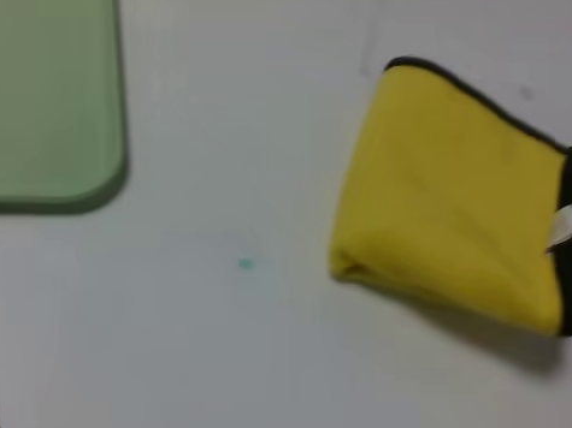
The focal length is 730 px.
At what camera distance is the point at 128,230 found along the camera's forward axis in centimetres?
39.4

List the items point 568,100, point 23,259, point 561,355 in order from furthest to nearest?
point 568,100 > point 561,355 > point 23,259

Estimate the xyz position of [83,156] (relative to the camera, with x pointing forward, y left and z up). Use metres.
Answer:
(0.404, 0.112, 0.032)

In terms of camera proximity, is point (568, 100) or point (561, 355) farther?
point (568, 100)

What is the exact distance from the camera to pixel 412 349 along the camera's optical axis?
0.415 metres

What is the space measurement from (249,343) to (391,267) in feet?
0.285

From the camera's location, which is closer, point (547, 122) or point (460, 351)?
point (460, 351)

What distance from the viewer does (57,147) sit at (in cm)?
40.1

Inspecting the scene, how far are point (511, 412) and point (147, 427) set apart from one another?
0.204m

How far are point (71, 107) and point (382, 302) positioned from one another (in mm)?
210

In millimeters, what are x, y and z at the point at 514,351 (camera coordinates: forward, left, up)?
(436, -134, -81)

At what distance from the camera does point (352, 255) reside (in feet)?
1.316

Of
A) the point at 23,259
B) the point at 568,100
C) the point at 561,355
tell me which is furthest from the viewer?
the point at 568,100

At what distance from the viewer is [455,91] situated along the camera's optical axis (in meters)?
0.466

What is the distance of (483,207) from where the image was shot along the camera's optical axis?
0.429 m

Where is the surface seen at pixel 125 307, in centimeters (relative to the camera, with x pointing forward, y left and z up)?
(37.4, 8.2, -4.8)

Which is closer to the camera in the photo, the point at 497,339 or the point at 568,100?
the point at 497,339

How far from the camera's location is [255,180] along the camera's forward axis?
434 millimetres

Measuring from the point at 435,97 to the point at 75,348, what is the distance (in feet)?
0.852

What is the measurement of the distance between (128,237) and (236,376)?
94mm

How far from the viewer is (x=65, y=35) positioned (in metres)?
0.437

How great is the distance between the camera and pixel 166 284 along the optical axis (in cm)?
38.6

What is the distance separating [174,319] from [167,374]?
0.029 metres
